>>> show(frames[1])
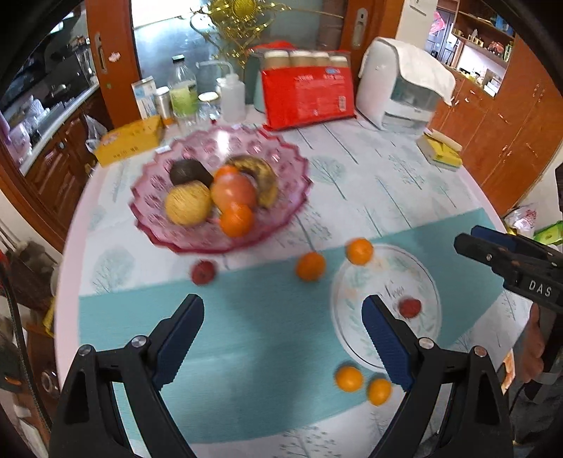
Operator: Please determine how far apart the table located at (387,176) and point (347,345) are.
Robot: 0.368 metres.
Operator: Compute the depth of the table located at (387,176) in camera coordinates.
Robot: 0.433 metres.
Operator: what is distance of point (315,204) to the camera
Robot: 0.369 metres.
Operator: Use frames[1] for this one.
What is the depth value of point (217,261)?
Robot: 0.299 metres.
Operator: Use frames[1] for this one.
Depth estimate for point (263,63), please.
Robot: 0.367 metres.
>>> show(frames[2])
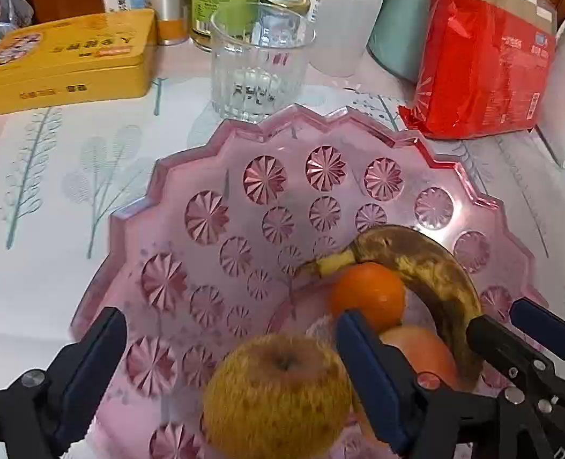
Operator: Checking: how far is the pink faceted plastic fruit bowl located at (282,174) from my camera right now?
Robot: 0.204 metres.
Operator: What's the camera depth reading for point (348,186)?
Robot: 0.220 metres.
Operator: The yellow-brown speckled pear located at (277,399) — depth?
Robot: 0.117 metres.
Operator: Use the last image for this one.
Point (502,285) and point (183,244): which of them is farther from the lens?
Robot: Point (502,285).
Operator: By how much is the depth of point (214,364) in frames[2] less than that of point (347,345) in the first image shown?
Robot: 0.084 metres.
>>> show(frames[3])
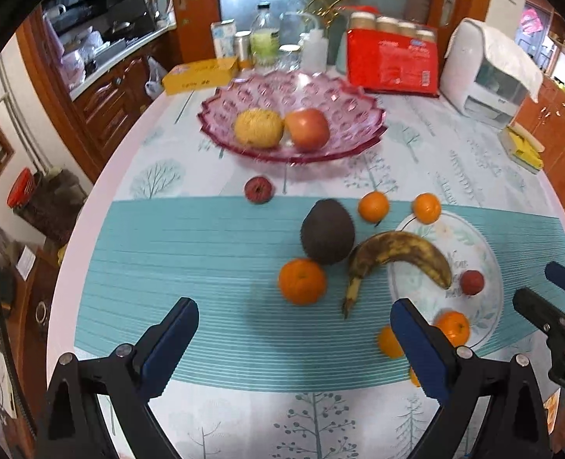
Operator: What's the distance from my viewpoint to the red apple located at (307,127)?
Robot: 0.301 metres.
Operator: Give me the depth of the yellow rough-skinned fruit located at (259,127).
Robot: 0.298 metres.
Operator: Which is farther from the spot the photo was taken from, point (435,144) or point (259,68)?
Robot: Point (259,68).
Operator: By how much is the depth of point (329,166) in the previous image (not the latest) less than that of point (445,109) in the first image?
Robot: 0.573 metres.
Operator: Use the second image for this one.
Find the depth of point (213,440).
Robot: 0.119 metres.
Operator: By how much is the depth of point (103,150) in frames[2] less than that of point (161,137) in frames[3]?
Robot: 0.160 metres.
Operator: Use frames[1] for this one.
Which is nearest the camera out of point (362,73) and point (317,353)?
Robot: Point (317,353).
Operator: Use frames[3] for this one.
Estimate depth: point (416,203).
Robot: 0.276 metres.
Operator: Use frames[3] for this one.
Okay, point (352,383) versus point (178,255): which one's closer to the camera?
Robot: Point (352,383).
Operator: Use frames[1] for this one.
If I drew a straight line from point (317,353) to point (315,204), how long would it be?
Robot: 0.240 metres.
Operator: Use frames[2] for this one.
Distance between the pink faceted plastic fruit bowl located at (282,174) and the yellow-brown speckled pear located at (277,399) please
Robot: 0.132 metres.
